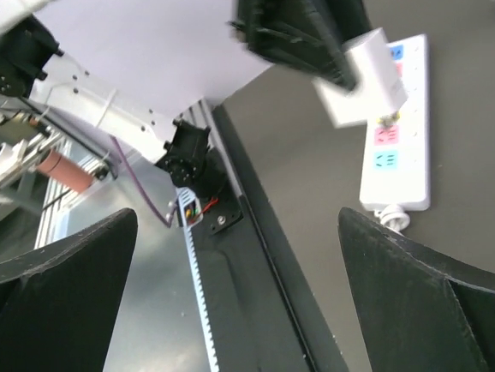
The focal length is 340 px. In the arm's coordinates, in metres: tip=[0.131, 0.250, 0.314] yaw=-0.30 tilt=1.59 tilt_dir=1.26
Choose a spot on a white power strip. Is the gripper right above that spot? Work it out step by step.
White power strip: pixel (395, 187)
Spot straight below the gripper: (386, 353)
Error right in the picture ≈ 0.066 m
Error up in the picture ≈ 0.173 m
Picture right, in the arm's axes = (cos(yaw), sin(yaw)) = (cos(-0.30), sin(-0.30)) = (0.955, -0.296)
Picture up, in the arm's axes = (-sin(yaw), cos(yaw)) = (0.296, 0.955)
Move = error right × picture right + error up × picture up = 0.066 × (0.955, -0.296) + 0.173 × (0.296, 0.955) = (0.114, 0.146) m
Goal = tip + move = (0.131, 0.250) + (0.114, 0.146) = (0.245, 0.396) m
Length of the move = √(0.114² + 0.146²) = 0.185 m
Lined up (within 0.02 m)? 0.185 ≥ 0.02, so no
